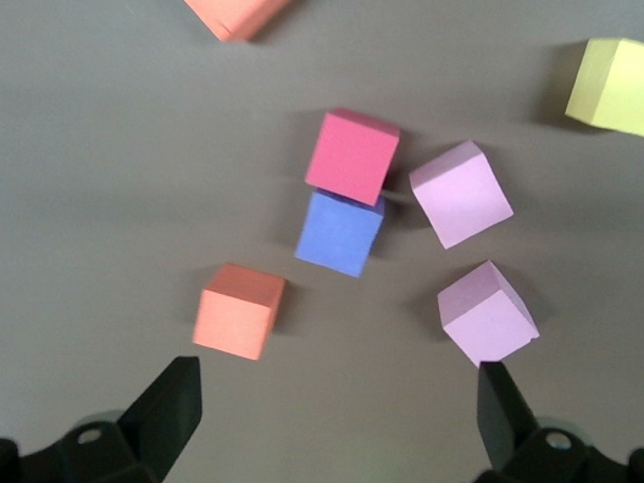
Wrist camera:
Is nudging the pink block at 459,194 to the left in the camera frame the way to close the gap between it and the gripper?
yes
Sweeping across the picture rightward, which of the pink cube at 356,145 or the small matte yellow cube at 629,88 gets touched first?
the pink cube
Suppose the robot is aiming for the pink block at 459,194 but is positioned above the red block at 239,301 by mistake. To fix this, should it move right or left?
right
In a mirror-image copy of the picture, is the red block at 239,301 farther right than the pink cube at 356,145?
yes
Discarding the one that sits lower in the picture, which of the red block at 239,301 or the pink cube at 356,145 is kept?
the pink cube
